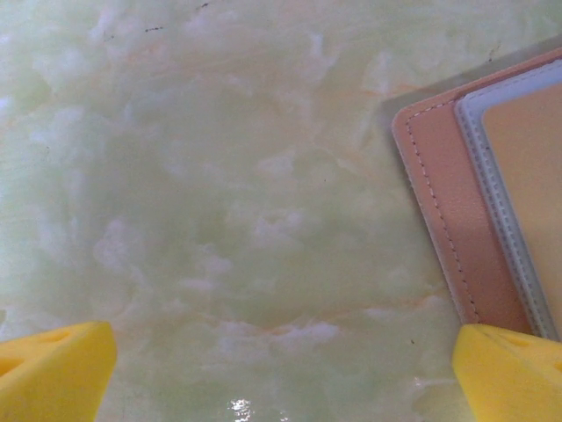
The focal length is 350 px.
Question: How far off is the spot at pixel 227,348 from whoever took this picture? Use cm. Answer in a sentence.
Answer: The spot at pixel 227,348 has a depth from the camera of 10.0 cm.

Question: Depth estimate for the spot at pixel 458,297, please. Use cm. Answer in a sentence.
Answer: In this image, the depth of the spot at pixel 458,297 is roughly 9.3 cm.

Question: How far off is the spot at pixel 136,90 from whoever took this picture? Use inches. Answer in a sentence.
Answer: In this image, the depth of the spot at pixel 136,90 is roughly 4.1 in.

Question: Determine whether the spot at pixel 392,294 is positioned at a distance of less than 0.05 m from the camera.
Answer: No

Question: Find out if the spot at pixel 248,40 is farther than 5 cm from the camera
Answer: Yes

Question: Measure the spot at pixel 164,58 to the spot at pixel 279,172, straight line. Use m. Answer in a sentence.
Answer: A string stretched from the spot at pixel 164,58 to the spot at pixel 279,172 would measure 0.049 m.

